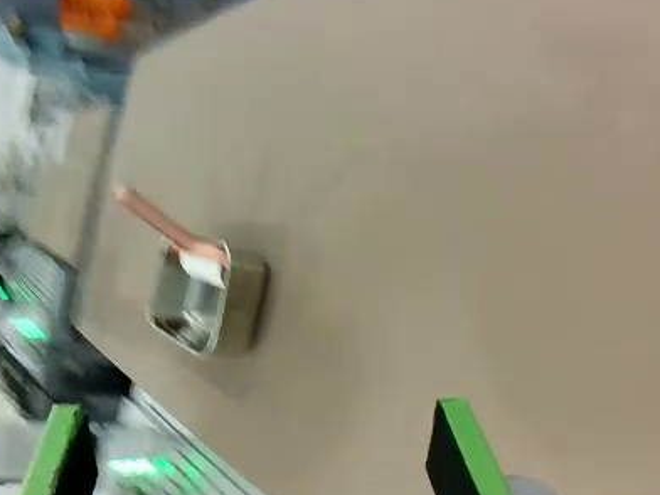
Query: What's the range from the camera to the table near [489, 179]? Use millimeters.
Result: 453
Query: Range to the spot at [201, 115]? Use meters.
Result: 0.880
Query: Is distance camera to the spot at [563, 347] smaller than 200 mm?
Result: No
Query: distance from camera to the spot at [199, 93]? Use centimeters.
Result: 90.3
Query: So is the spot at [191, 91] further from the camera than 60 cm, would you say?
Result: Yes
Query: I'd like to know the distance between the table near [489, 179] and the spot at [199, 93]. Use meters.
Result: 0.582
